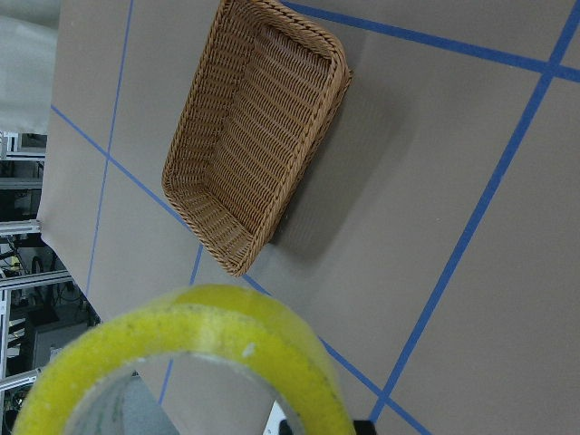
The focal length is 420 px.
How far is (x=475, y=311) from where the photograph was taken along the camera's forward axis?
428 mm

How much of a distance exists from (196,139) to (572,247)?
51.8 centimetres

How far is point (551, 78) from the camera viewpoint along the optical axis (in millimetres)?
370

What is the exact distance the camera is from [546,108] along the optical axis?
0.37 m

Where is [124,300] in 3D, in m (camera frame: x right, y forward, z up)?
(-0.388, 0.979, -0.197)

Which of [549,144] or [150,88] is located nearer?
[549,144]

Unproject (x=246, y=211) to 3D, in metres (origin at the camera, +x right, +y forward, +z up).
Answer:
(-0.066, 0.643, 0.007)

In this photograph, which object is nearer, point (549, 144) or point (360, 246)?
point (549, 144)

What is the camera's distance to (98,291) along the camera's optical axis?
107.8 cm

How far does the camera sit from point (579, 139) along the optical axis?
1.177ft

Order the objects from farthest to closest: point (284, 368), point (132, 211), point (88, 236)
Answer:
1. point (88, 236)
2. point (132, 211)
3. point (284, 368)

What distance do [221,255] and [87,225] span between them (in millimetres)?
655

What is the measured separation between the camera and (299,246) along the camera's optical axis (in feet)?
1.93

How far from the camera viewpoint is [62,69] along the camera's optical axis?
1.14m

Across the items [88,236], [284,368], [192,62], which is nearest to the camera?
[284,368]

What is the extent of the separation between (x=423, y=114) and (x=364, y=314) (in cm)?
24.7

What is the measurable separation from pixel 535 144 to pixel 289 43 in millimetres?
333

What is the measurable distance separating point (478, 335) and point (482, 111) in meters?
0.23

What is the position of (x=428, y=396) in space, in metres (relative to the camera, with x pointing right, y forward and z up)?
(0.155, 0.470, -0.203)

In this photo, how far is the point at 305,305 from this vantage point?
58.7cm

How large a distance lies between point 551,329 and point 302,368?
1.123 feet

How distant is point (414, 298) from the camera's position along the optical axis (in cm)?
47.4
